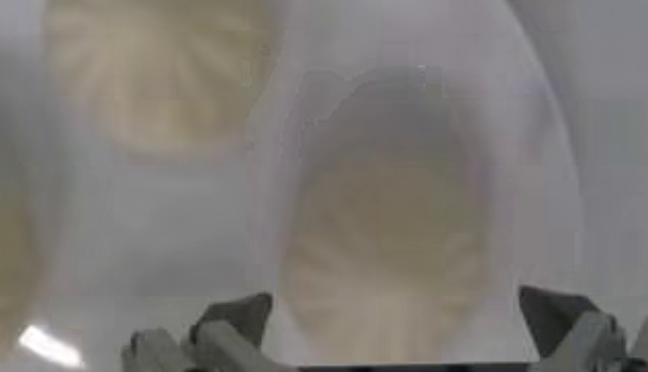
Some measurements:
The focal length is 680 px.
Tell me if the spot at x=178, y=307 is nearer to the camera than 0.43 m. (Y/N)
Y
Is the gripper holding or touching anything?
No, the gripper's jaws are open and look empty.
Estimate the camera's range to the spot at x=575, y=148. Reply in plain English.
Maybe 0.287 m.
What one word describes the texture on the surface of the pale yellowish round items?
Ridged
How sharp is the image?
Blurry, with low detail
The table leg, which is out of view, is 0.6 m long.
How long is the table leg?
0.6 m
